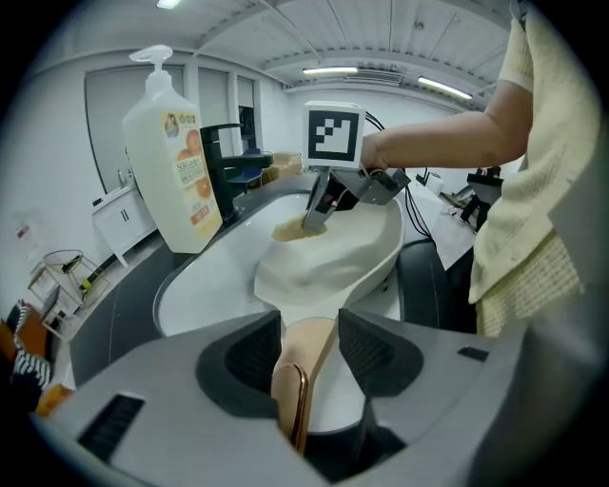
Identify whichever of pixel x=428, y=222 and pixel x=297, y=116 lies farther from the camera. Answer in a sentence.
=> Between pixel x=428, y=222 and pixel x=297, y=116, the object deeper in the scene is pixel x=297, y=116.
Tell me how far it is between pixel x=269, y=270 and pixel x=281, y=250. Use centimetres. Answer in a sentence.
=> distance from pixel x=269, y=270 to pixel x=281, y=250 is roughly 6.6 cm
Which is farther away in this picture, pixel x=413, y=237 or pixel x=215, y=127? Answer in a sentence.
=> Of pixel x=413, y=237 and pixel x=215, y=127, the more remote from the camera is pixel x=413, y=237.
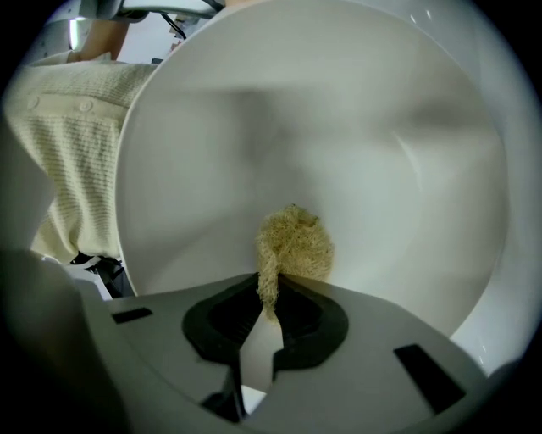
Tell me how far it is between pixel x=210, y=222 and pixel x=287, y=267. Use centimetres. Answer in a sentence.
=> distance from pixel x=210, y=222 to pixel x=287, y=267 is roughly 9.4 cm
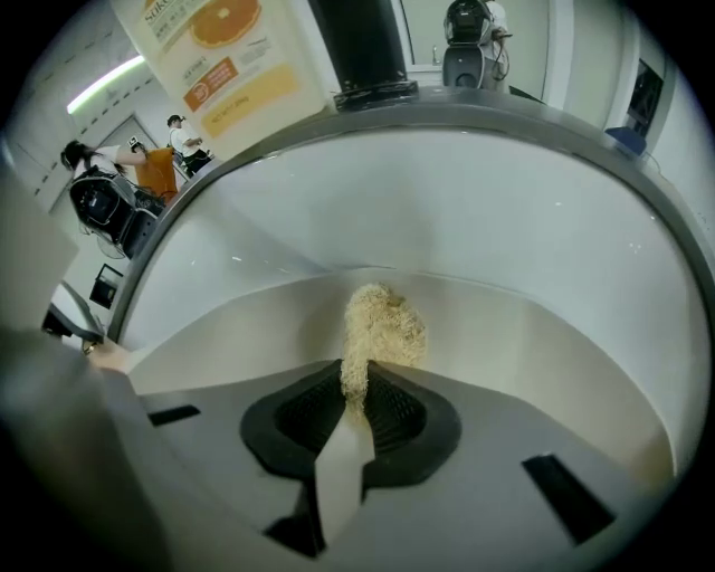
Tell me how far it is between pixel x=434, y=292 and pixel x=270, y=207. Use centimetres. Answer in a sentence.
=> distance from pixel x=434, y=292 to pixel x=270, y=207 is roughly 15.4 cm
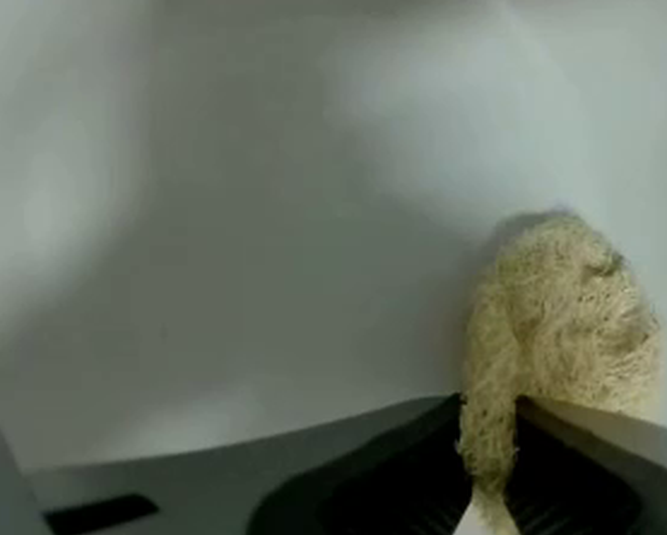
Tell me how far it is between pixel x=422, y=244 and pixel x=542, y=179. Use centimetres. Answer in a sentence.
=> distance from pixel x=422, y=244 to pixel x=542, y=179 is roughly 4.4 cm
